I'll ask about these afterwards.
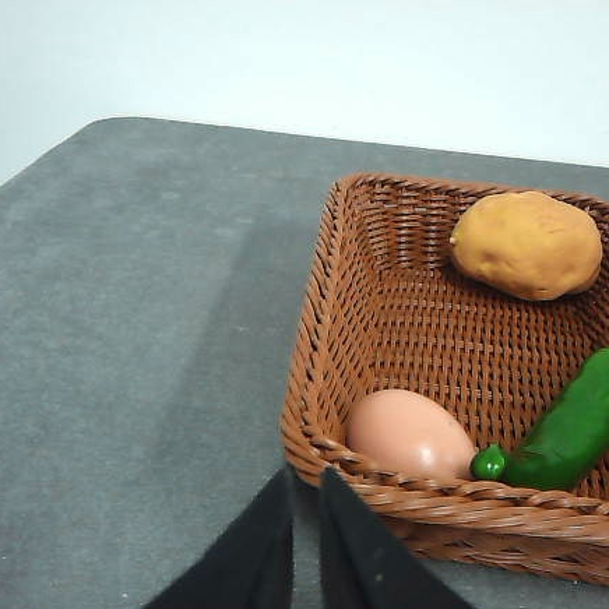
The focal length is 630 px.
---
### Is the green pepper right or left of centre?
Right

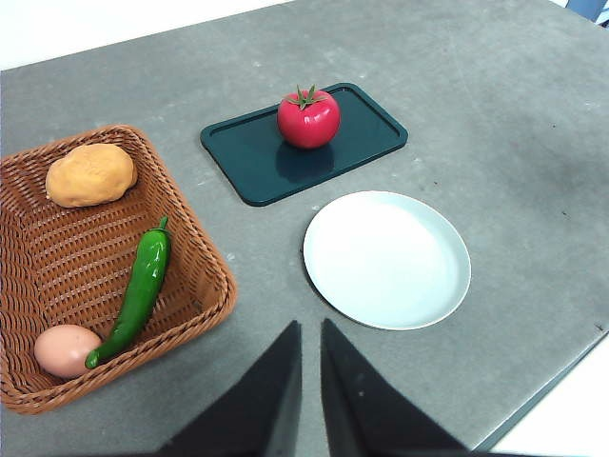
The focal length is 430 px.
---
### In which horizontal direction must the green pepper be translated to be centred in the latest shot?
Right

